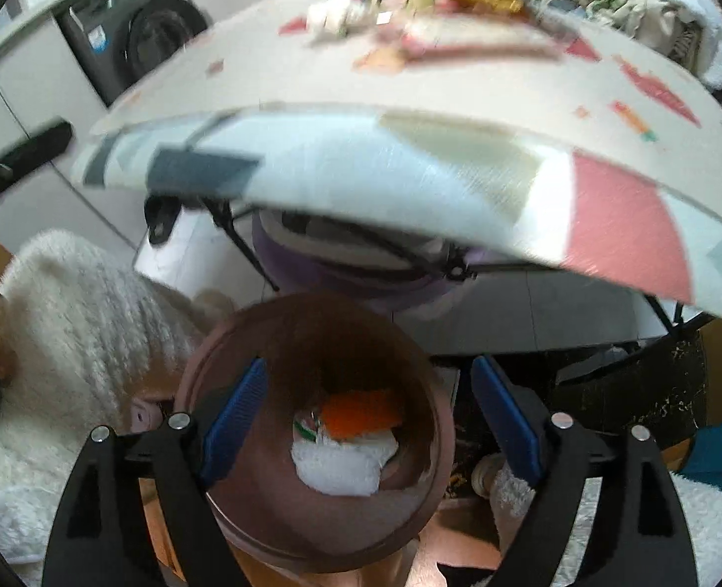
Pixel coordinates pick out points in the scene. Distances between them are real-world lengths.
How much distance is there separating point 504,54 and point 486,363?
8.98 inches

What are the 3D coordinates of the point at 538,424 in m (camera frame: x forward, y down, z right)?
(0.070, 0.037, 0.049)

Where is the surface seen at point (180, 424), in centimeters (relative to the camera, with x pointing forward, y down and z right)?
(7.0, 3.8, -5.1)

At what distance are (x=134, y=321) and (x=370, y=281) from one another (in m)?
0.335

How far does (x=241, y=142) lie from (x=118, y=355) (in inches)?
9.98

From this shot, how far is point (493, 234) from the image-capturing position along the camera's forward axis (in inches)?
4.59

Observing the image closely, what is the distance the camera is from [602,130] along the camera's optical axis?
0.388 ft

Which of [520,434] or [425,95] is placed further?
[425,95]

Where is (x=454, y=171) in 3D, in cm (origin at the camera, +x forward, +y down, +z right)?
(12.3, -5.4, 4.1)

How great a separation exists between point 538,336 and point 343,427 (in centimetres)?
44.4

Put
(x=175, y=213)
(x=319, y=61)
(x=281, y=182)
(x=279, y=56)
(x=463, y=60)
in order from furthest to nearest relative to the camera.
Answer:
(x=175, y=213) > (x=279, y=56) > (x=319, y=61) > (x=463, y=60) > (x=281, y=182)

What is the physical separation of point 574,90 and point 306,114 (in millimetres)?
186

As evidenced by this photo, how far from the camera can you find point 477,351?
56.5cm

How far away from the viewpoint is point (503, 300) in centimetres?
59.8

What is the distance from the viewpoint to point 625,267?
97mm

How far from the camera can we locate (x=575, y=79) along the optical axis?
14.5 centimetres

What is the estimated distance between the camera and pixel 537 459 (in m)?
0.061

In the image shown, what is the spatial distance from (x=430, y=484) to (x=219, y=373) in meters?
0.226

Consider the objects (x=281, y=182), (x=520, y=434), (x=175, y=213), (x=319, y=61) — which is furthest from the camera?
(x=175, y=213)

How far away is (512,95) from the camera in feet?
0.453

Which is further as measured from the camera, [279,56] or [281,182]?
[279,56]

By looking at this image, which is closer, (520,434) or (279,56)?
(520,434)

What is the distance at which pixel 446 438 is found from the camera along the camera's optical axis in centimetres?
21.1
